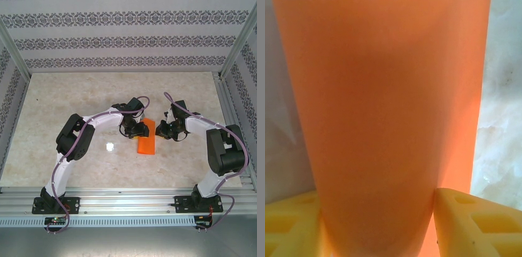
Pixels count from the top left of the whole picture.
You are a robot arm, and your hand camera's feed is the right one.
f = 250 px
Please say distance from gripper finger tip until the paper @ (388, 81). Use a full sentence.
The distance from the fingertips to the paper @ (388, 81) is 5.2 cm.
